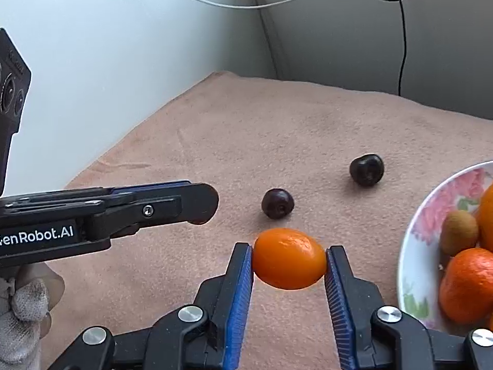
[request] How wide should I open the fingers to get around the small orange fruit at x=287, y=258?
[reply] 2.7 centimetres.
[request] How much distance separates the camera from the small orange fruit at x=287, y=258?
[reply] 11.2 centimetres.
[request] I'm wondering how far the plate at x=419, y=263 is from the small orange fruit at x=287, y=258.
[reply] 9.4 centimetres.
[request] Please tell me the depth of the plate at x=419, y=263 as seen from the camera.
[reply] 16.5 centimetres.
